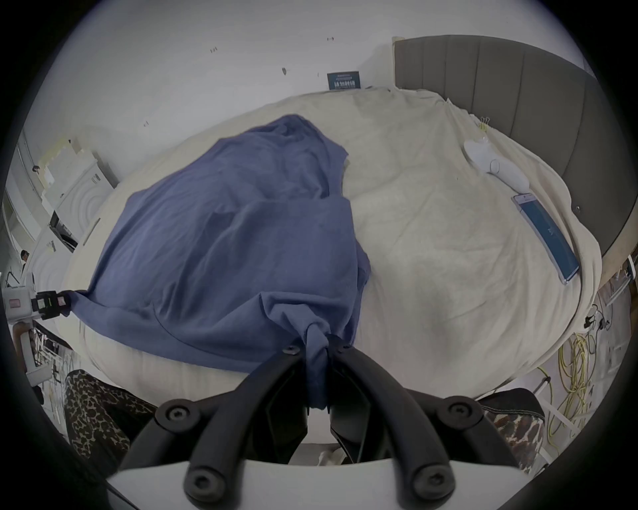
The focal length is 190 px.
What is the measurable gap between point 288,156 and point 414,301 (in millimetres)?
282

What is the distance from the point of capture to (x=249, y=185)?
0.832 feet

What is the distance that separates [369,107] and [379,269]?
486 millimetres

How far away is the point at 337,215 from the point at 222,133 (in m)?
0.633

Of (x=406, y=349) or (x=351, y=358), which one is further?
(x=406, y=349)

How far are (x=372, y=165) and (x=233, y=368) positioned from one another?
0.297 meters

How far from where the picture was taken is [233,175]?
0.908 feet

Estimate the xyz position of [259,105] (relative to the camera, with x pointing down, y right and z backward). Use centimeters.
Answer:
(-85.8, -34.3, -82.1)

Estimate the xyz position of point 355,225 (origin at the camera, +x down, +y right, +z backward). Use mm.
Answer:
(-31, 38, -192)

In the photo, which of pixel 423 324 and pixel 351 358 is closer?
pixel 351 358

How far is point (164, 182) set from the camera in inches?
14.18

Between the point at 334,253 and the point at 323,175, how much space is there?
0.130 metres

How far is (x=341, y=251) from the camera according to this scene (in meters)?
0.160

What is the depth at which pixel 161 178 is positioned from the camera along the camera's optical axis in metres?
0.406

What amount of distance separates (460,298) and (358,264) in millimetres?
99

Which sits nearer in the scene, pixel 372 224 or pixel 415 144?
pixel 372 224

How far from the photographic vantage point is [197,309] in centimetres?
17.4

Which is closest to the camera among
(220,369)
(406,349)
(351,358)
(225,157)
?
(351,358)

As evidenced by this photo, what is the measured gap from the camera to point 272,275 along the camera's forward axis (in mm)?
170

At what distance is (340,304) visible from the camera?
134 millimetres

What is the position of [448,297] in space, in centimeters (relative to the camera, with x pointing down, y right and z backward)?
(3.6, 11.2, -13.7)

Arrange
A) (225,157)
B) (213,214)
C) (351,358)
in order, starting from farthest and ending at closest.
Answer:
(225,157) > (213,214) > (351,358)

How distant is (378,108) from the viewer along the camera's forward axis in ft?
1.266
